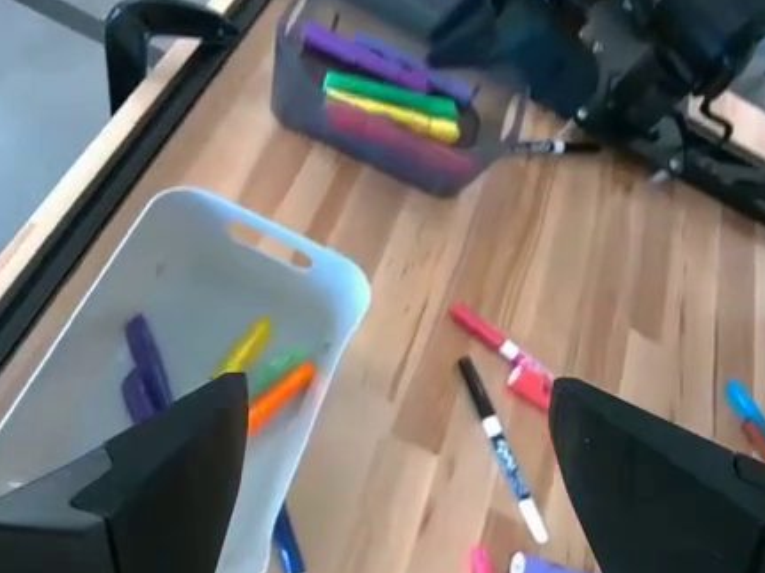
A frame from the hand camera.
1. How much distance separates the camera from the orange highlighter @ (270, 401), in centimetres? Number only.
36.7
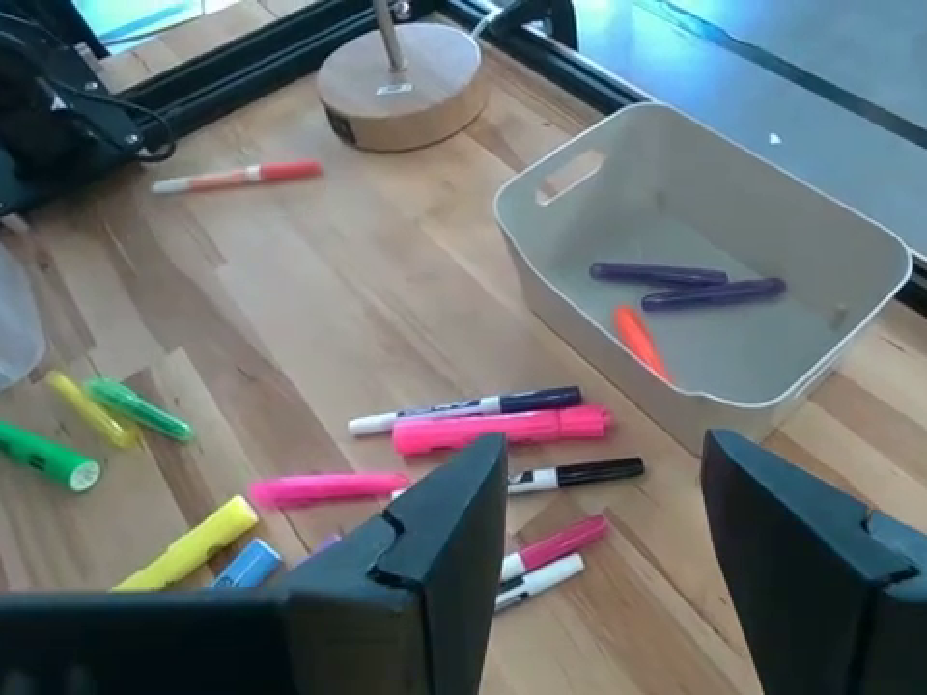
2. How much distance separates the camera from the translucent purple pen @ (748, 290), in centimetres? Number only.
39.2
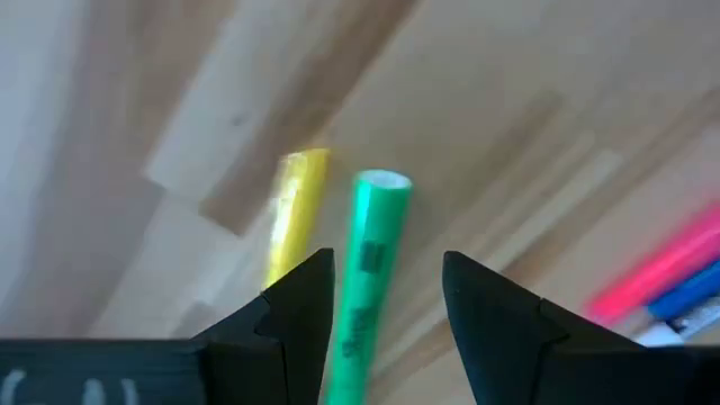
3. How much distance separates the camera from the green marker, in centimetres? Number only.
11.8
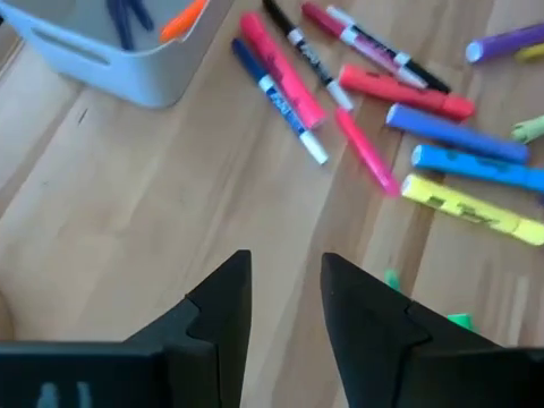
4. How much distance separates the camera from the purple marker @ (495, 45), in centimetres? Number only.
33.6
